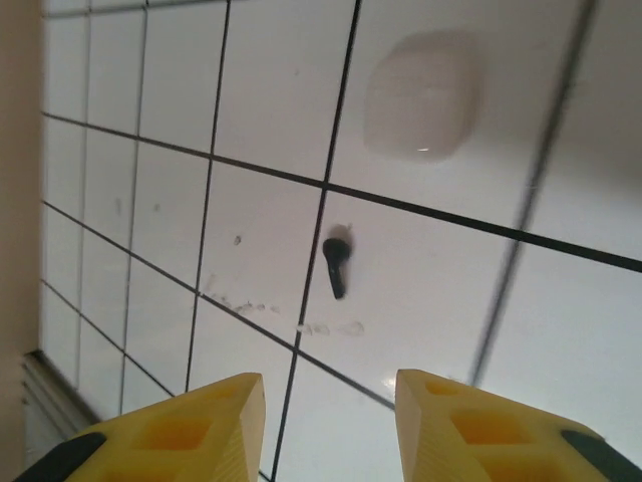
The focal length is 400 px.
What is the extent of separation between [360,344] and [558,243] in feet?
0.348

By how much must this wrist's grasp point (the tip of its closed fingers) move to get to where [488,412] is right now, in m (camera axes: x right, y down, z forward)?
(0.027, -0.005, -0.024)

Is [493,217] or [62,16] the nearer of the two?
[493,217]

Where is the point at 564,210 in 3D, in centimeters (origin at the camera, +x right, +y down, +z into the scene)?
(9.2, -1.3, 14.8)

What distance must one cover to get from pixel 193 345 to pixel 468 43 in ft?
0.877

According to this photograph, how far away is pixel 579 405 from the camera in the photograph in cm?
15.1

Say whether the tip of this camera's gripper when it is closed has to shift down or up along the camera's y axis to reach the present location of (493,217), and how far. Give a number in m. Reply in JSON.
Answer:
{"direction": "up", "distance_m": 0.046}

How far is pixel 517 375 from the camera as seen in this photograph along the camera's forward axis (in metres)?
0.164

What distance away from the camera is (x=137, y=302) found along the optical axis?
350mm

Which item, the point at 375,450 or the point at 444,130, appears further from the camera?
the point at 375,450

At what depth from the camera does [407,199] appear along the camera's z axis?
0.187 metres

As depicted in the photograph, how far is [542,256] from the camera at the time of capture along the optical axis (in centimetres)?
15.4

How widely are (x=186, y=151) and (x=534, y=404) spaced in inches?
10.30

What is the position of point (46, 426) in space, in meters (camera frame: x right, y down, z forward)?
(-0.369, 0.244, 0.528)

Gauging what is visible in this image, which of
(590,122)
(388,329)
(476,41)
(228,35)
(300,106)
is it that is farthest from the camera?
(228,35)

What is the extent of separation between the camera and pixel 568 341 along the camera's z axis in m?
0.152

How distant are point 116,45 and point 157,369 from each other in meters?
0.278

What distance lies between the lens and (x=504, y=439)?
6.7cm

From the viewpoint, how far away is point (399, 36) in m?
0.182

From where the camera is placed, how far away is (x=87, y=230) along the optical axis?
400 millimetres

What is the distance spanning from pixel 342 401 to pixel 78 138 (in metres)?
0.364

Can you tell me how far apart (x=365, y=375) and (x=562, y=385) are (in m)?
0.091

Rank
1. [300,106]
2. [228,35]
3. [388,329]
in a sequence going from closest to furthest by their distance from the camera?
1. [388,329]
2. [300,106]
3. [228,35]

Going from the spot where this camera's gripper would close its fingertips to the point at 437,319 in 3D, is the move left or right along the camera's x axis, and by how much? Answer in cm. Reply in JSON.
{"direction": "right", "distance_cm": 5.2}

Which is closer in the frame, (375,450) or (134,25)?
(375,450)

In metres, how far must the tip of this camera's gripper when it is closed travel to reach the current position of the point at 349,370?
0.128

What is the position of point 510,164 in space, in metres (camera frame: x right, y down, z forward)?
(0.076, -0.033, 0.158)
